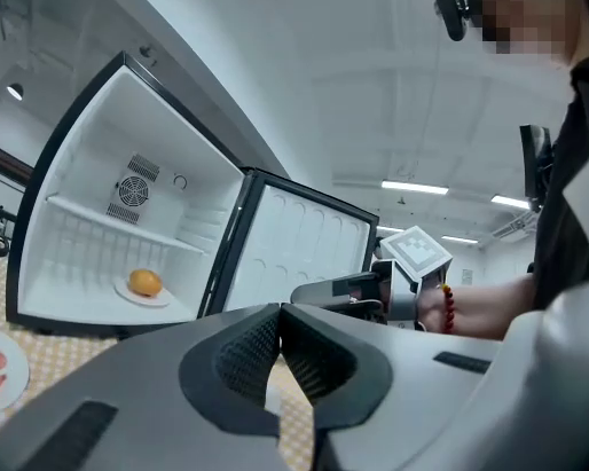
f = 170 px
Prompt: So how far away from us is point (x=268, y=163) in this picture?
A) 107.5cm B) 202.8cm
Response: B

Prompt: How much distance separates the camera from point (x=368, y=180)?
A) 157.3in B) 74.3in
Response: A

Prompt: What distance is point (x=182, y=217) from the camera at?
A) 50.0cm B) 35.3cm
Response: A

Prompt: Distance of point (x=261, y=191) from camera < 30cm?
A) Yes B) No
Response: B

